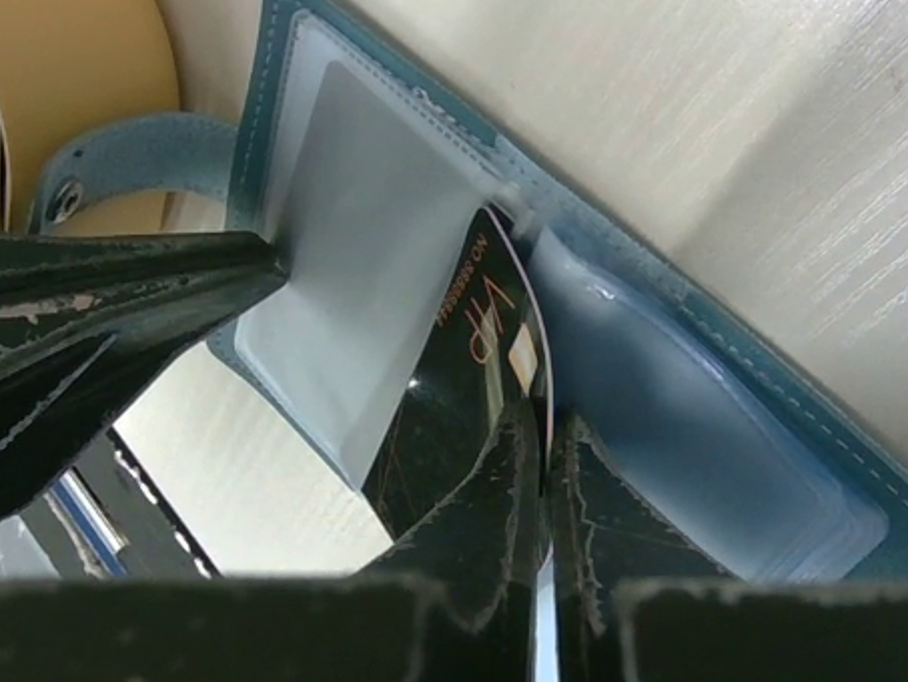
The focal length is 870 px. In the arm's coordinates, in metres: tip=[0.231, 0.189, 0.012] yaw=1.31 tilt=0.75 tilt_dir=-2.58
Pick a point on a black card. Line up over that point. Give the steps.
Black card: at (445, 410)
Where the gripper would land: (584, 395)
Gap right in the picture ≈ -0.026 m
Gap up in the picture ≈ -0.008 m
Picture right, in the arm's axes = (cos(yaw), sin(yaw)) = (cos(1.31), sin(1.31)) = (0.258, 0.966)
Picture up, in the arm's axes = (-sin(yaw), cos(yaw)) = (-0.966, 0.258)
Move = gap right × picture right + gap up × picture up = -0.026 × (0.258, 0.966) + (-0.008) × (-0.966, 0.258) = (0.001, -0.027) m
Target = tip + move = (0.231, 0.189) + (0.001, -0.027) = (0.232, 0.162) m
Length of the move = √(0.001² + (-0.027)²) = 0.027 m
Lined up already (within 0.02 m)? 0.027 ≥ 0.02, so no
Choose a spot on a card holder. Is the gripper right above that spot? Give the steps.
Card holder: at (758, 402)
Where the gripper would land: (584, 395)
Gap right in the picture ≈ 0.035 m
Gap up in the picture ≈ 0.011 m
Picture right, in the arm's axes = (cos(yaw), sin(yaw)) = (cos(1.31), sin(1.31)) = (0.258, 0.966)
Picture up, in the arm's axes = (-sin(yaw), cos(yaw)) = (-0.966, 0.258)
Move = gap right × picture right + gap up × picture up = 0.035 × (0.258, 0.966) + 0.011 × (-0.966, 0.258) = (-0.002, 0.037) m
Target = tip + move = (0.231, 0.189) + (-0.002, 0.037) = (0.229, 0.226) m
Length of the move = √((-0.002)² + 0.037²) = 0.037 m
Lined up (within 0.02 m)? 0.037 ≥ 0.02, so no
